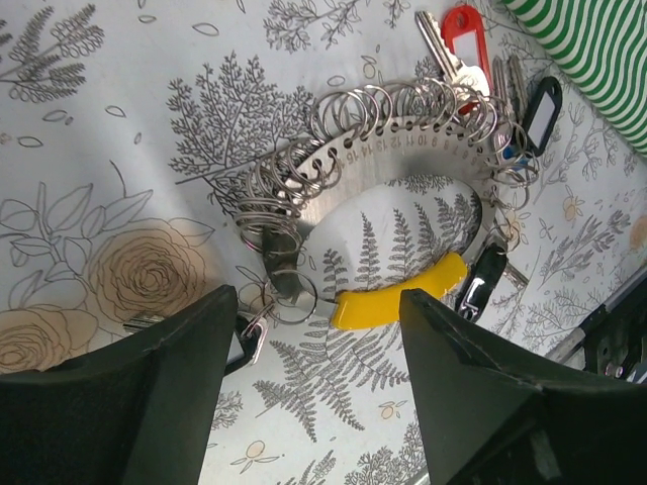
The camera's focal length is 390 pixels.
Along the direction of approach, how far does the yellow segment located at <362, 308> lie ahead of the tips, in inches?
0.5 in along the approach axis.

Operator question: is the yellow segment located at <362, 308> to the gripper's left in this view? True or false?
false

